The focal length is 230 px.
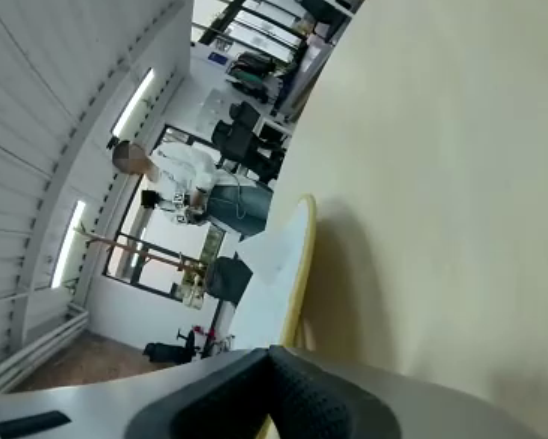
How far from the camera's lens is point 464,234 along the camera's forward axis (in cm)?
11.0

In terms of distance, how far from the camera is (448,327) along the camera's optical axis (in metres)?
0.095

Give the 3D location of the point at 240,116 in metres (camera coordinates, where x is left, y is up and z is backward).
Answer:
(0.459, 1.434, -2.995)

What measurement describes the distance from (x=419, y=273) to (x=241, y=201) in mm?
1294

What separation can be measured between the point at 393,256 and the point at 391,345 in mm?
62

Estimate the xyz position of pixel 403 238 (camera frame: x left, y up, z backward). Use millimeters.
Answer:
(-94, -13, -151)

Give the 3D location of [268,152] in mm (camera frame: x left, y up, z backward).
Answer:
(59, 773, -2554)

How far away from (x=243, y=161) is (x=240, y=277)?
4.620 ft

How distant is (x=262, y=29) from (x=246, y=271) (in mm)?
7505

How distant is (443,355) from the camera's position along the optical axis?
3.52 inches

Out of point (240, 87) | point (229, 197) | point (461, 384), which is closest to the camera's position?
point (461, 384)

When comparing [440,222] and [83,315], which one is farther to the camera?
[83,315]

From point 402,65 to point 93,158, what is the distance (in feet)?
13.154

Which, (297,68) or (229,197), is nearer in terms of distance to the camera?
(229,197)

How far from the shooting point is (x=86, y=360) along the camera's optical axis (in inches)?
101.04

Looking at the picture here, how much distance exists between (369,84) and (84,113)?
3430 millimetres

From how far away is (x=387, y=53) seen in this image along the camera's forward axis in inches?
10.98

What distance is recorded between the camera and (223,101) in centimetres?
452.4

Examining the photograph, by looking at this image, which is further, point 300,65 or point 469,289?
point 300,65

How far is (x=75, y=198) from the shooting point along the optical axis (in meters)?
2.754

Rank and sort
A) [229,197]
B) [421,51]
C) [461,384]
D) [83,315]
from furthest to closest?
1. [83,315]
2. [229,197]
3. [421,51]
4. [461,384]

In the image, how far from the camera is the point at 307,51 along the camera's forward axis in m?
5.551

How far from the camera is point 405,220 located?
156 millimetres
